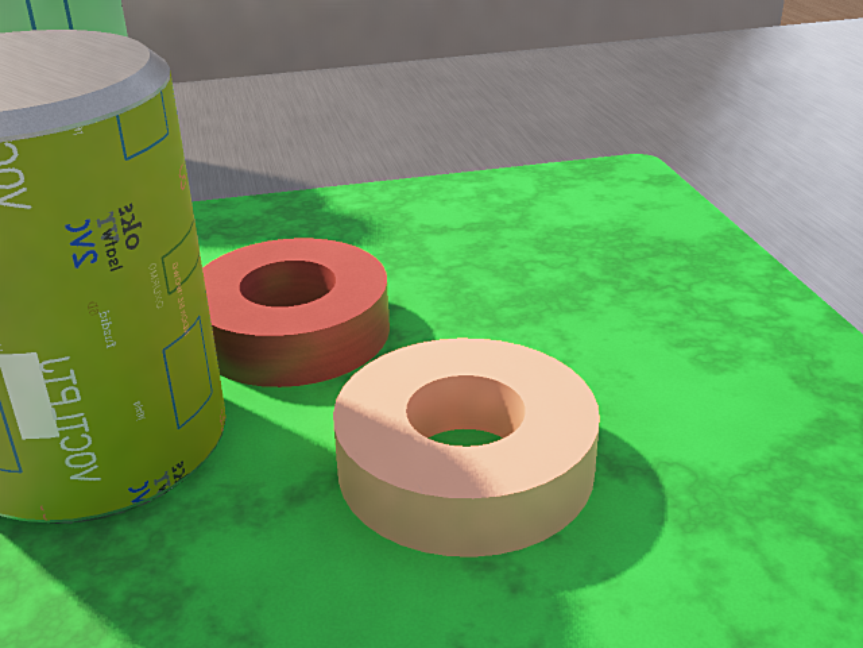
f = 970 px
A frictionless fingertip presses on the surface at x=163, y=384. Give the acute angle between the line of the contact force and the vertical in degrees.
~90 deg
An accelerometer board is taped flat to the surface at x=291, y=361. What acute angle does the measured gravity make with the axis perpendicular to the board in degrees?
~90 deg
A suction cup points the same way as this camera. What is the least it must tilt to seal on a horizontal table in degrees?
~59 deg
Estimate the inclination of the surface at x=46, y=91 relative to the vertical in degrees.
~90 deg
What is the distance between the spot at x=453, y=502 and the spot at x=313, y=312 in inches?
~4in
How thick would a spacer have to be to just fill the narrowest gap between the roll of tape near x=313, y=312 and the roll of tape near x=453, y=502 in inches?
~1in
